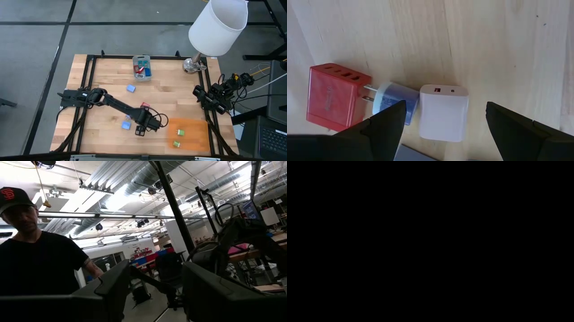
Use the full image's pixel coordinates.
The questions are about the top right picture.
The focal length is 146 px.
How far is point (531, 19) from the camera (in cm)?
12.0
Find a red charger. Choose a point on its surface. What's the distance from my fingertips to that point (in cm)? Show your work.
Where the fingertips would meet: at (445, 107), depth ≈ 11.0 cm
Red charger: at (331, 100), depth ≈ 12.9 cm
Forward = object depth − fingertip depth = 12.9 − 11.0 = 1.9 cm
Right of the fingertips ≈ -10.1 cm
Down from the fingertips ≈ -0.2 cm
Distance = √(forward² + right² + down²) = √(1.9² + (-10.1)² + (-0.2)²) = 10.3 cm
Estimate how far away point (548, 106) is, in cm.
13.9
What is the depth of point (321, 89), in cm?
12.6
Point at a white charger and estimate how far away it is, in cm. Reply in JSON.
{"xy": [443, 112], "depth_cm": 12.1}
